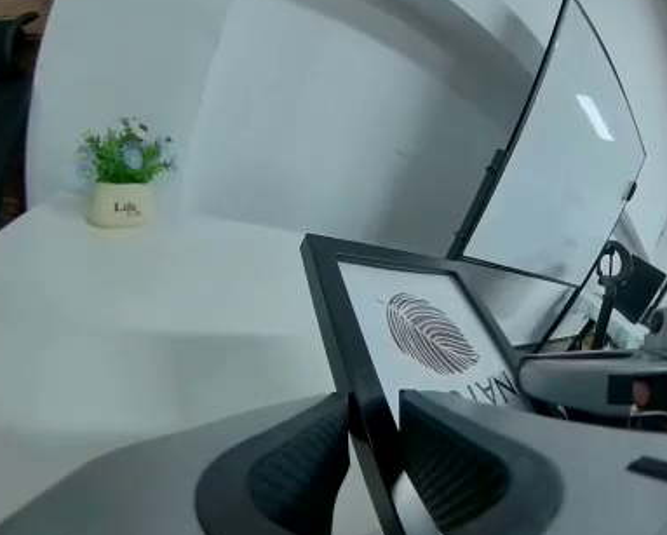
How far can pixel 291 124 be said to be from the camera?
2.288 ft

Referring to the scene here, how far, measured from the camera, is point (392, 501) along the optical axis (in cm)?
8.4

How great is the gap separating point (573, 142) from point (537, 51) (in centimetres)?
34.1

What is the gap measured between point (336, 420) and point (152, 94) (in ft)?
2.124

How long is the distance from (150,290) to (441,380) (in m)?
0.358

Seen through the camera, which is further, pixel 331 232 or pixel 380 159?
pixel 331 232

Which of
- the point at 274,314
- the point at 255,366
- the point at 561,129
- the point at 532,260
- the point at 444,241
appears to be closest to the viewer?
the point at 255,366

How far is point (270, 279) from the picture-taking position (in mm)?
440

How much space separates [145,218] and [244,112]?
0.394 meters

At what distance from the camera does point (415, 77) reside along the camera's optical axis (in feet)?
2.298

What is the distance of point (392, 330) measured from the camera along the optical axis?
0.444 ft

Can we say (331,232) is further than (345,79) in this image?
Yes

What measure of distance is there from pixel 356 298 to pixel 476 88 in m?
1.032

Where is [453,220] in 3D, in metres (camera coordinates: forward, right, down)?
(1.024, 0.503, -0.201)

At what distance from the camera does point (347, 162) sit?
79.7cm

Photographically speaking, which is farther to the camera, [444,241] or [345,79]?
[444,241]

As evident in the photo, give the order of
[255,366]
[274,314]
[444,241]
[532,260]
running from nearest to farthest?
1. [255,366]
2. [274,314]
3. [532,260]
4. [444,241]

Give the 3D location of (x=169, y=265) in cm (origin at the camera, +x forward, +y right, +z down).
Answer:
(37.9, -25.2, -0.2)

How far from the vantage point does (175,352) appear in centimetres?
25.3

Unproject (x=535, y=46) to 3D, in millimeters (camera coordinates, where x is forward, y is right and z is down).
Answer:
(563, 647, -754)

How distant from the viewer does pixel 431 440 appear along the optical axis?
0.073 meters

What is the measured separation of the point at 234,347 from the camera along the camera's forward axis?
0.289 metres

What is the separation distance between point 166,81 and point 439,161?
85.5cm
